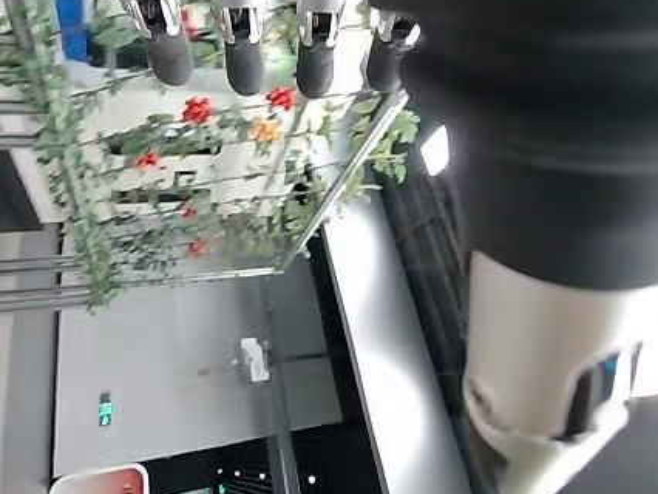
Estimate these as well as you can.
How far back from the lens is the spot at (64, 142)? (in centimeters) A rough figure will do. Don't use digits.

one hundred eighteen centimetres

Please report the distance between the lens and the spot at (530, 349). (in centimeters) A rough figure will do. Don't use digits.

eight centimetres

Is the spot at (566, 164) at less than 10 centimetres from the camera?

yes

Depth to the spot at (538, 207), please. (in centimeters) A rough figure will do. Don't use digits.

seven centimetres

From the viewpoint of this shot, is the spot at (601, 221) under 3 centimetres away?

no

